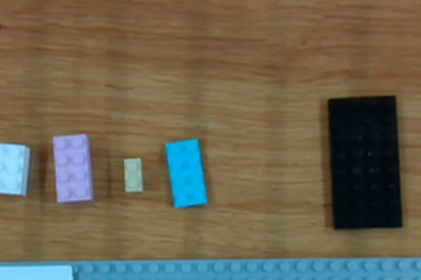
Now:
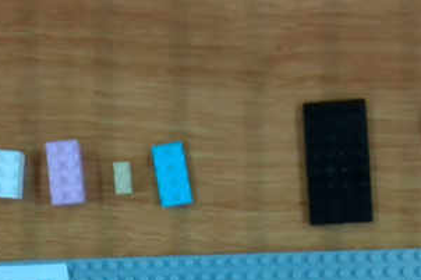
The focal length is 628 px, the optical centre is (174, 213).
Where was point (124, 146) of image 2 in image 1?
[136, 142]
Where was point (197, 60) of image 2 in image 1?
[215, 52]
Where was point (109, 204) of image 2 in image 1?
[118, 202]
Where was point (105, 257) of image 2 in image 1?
[112, 259]
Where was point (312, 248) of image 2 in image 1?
[336, 254]
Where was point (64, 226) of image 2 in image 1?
[70, 225]
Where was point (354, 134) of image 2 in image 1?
[383, 133]
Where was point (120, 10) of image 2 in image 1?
out of view
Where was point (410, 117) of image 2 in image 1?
out of view
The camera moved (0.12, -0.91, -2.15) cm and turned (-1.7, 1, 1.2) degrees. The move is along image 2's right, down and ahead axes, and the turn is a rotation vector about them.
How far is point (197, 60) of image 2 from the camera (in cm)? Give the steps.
In image 1: (215, 52)
Lens distortion: small
With the camera's turn undone = (215, 52) rotated by (1.7, -1, -1.2) degrees = (201, 31)
Parallax in y = 31 - 60 = -29 px
Pixels from centre = 31 - 213 = -182 px
Depth = (focal length * move down - pixels from centre * move ahead) / parallax = (628 * (-0.91) - (-182) * (-2.15)) / (-29) = (-571.48 - 391.3) / (-29) = -962.78 / (-29) = 33.2 cm
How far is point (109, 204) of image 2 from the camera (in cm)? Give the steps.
In image 1: (118, 202)
Lens distortion: small
With the camera's turn undone = (118, 202) rotated by (1.7, -1, -1.2) degrees = (106, 185)
Parallax in y = 185 - 204 = -19 px
Pixels from centre = 185 - 213 = -28 px
Depth = (focal length * move down - pixels from centre * move ahead) / parallax = (628 * (-0.91) - (-28) * (-2.15)) / (-19) = (-571.48 - 60.2) / (-19) = -631.68 / (-19) = 33.2 cm
